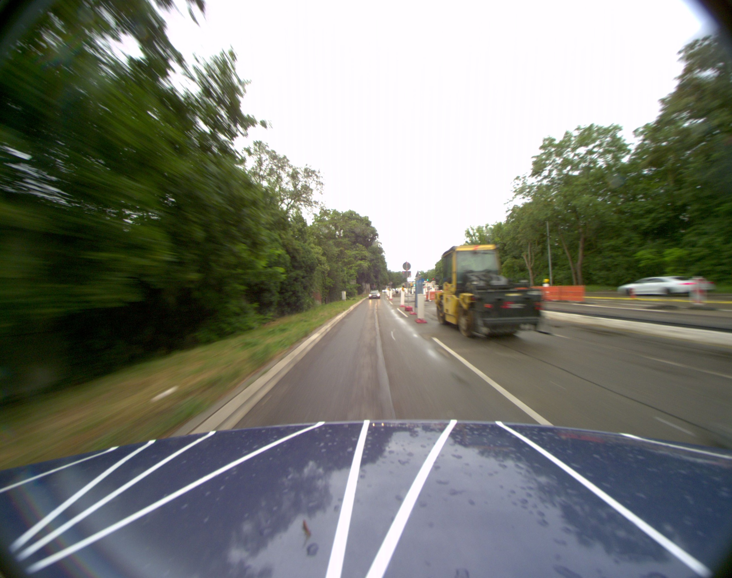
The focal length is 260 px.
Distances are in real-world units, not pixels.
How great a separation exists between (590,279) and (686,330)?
3008cm

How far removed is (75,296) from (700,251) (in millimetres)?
33074

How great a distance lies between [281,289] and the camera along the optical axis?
636 inches

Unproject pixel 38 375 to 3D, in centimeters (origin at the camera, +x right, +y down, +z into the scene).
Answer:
(-712, 180, 557)

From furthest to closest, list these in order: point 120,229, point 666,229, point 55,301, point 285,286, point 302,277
point 666,229 → point 302,277 → point 285,286 → point 120,229 → point 55,301

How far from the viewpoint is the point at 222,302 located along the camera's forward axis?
10.0m

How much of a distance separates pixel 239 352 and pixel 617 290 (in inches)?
1320

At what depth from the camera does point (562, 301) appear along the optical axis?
682 inches

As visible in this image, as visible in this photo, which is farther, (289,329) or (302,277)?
(302,277)

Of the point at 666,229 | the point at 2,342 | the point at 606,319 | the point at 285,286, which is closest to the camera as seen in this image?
the point at 2,342

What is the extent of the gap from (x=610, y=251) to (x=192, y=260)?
35.1 metres

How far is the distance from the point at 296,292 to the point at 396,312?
22.2ft

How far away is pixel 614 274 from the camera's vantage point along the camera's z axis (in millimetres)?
25445

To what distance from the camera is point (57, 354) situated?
5.74m

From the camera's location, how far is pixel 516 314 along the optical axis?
642 cm

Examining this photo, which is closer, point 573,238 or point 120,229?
point 120,229

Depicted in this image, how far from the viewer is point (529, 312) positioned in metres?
6.40

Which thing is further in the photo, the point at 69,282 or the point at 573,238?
the point at 573,238

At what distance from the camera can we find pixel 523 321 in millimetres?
6465

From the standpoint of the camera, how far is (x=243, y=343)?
8239 millimetres

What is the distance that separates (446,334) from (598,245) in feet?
118

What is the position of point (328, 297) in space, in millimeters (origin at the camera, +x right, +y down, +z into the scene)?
(-4868, 705, 31789)

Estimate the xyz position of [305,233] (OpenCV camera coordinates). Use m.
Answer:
(-6.93, -6.51, 28.55)
